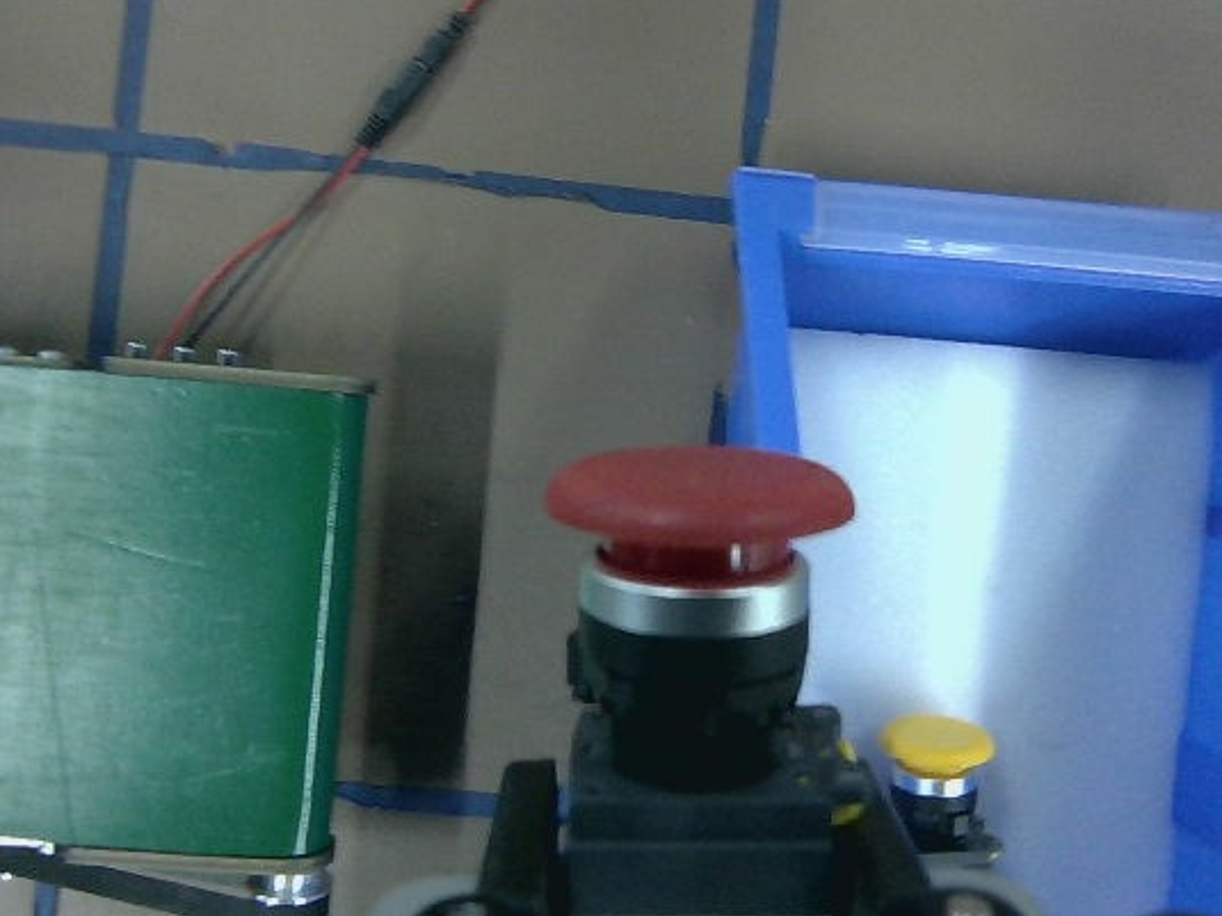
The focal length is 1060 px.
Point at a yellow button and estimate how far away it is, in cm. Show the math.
Location: (930, 745)
Endpoints: (882, 746), (994, 746)
Size in pixels = 994 - 882 = 112 px
True size ~ 3.8 cm
Depth = focal length * true size / size in pixels = 1060 * 3.8 / 112 = 36.0 cm
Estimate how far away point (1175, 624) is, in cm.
39.2
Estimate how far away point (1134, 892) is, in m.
0.393
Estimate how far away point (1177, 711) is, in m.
0.393
